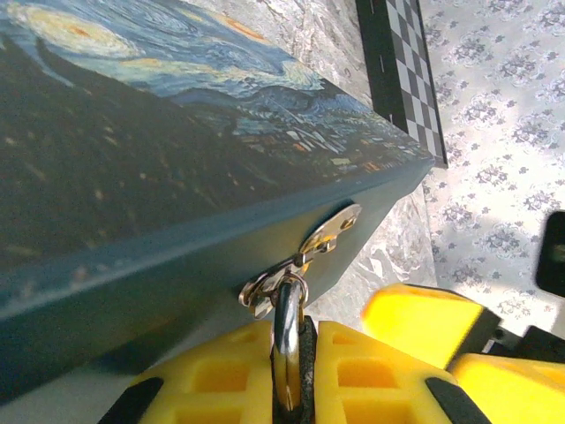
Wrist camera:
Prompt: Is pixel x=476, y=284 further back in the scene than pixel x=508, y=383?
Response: Yes.

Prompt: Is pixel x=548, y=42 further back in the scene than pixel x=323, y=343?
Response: Yes.

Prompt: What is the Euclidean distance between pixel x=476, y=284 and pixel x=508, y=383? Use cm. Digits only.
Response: 60.6

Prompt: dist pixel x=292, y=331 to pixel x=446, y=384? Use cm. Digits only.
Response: 2.9

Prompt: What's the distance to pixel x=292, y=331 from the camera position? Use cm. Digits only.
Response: 6.7

